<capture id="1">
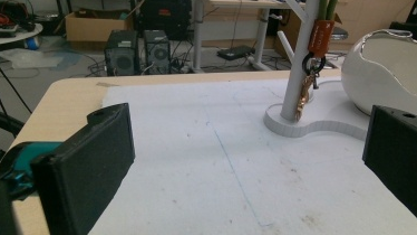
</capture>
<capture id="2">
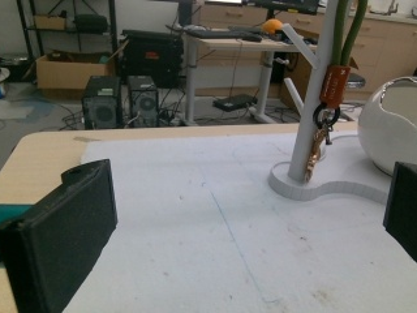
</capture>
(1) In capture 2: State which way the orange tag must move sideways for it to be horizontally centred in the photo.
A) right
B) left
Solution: B
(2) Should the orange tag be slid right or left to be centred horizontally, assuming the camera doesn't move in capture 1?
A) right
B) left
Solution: B
